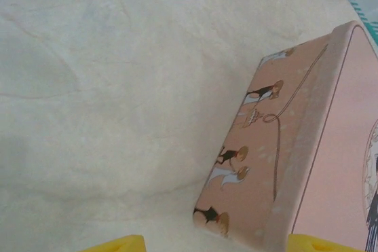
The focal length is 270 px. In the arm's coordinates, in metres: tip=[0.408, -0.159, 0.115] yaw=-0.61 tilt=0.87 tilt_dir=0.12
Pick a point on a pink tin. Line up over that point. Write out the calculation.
Pink tin: pixel (326, 180)
Spot straight below the gripper: (114, 215)
Offset right in the image ≈ 0.090 m
Offset up in the image ≈ 0.020 m
Image right, in the arm's axes = (cos(yaw), sin(yaw)) = (cos(-0.61), sin(-0.61)) = (0.820, -0.573)
Image up, in the arm's axes = (-sin(yaw), cos(yaw)) = (0.573, 0.820)
Move = offset right × image right + offset up × image up = 0.090 × (0.820, -0.573) + 0.020 × (0.573, 0.820) = (0.085, -0.035) m
Goal = tip + move = (0.408, -0.159) + (0.085, -0.035) = (0.493, -0.194) m
Distance to move = √(0.085² + (-0.035)²) = 0.092 m
Lined up before moving (within 0.02 m)? 0.092 ≥ 0.02, so no
